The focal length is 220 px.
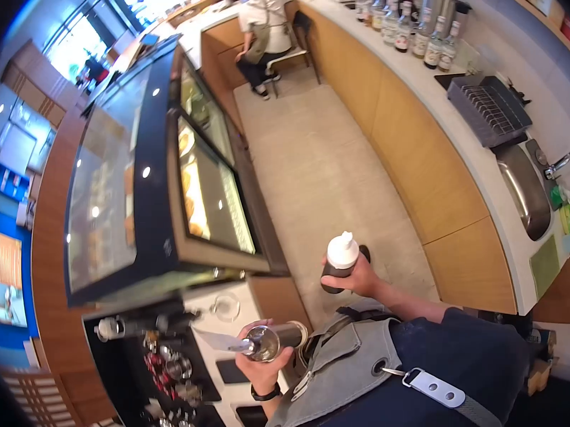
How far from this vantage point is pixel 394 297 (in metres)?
0.387

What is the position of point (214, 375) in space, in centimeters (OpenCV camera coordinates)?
(-23.8, 52.8, 54.5)

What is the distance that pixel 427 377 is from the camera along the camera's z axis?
0.139m

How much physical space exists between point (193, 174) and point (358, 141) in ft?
4.219

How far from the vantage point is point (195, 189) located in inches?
34.99

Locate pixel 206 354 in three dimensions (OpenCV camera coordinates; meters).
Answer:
(-0.264, 0.458, 0.576)

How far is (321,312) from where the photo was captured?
1407mm

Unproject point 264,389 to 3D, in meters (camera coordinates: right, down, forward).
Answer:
(-0.045, 0.339, 0.321)

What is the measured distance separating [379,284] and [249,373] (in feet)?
1.016

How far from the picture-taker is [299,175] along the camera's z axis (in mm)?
1641

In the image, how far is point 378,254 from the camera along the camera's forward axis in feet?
4.464

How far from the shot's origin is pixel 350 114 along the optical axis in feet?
5.608

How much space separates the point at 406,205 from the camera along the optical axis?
131.7 cm

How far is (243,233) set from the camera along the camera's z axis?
1.086 meters
